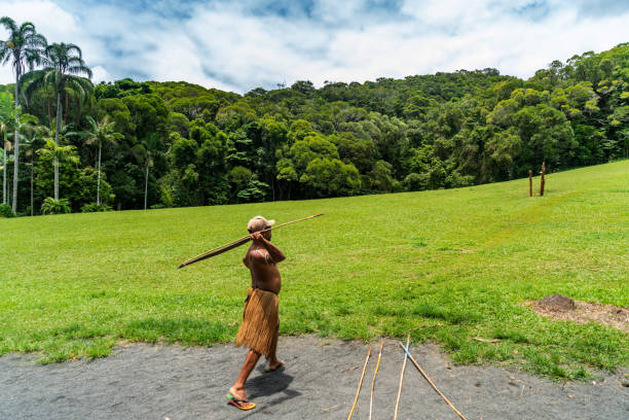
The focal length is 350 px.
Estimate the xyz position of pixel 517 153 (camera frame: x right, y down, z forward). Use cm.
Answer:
(2706, -747, 4678)

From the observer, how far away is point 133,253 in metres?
14.4

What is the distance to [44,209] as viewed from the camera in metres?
33.3

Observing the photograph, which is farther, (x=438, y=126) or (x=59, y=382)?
(x=438, y=126)

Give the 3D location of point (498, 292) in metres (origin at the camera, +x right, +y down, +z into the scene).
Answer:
(3.82, 1.71, 7.27)

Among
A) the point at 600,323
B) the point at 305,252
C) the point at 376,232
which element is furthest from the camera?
the point at 376,232

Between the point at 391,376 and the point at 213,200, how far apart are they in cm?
4488

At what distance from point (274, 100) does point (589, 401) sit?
260ft

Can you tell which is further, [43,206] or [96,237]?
[43,206]

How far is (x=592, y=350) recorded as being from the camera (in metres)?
4.72

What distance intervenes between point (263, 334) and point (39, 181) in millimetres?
41919

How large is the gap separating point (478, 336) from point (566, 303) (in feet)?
6.47

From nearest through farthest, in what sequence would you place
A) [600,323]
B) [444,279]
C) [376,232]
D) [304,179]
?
[600,323]
[444,279]
[376,232]
[304,179]

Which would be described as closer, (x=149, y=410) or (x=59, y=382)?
(x=149, y=410)

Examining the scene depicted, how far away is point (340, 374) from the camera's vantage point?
15.2 ft

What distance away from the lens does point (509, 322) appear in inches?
229

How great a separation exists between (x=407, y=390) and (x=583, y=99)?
67148 mm

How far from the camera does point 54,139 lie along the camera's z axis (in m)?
38.7

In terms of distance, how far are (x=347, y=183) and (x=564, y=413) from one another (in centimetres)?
4262

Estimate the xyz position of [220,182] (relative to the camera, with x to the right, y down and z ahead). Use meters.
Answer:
(-12.70, -3.68, 47.41)

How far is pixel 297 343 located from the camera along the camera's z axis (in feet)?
18.8

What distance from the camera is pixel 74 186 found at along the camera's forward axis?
122ft

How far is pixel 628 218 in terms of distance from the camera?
14.2 m
